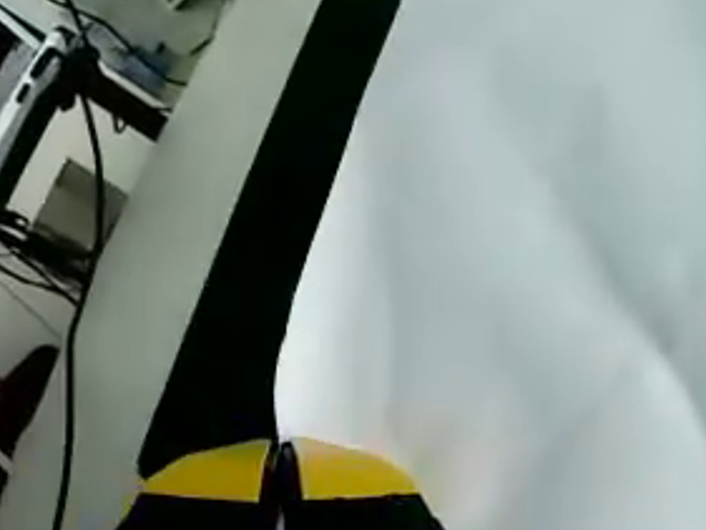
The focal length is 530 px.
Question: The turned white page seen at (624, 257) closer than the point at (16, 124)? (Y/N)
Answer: Y

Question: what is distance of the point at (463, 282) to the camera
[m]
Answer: 0.145 metres

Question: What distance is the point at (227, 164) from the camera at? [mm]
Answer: 309 millimetres

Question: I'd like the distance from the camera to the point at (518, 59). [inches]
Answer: 6.6 inches

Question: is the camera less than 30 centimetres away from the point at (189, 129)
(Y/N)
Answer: N

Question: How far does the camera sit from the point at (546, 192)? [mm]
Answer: 140 millimetres

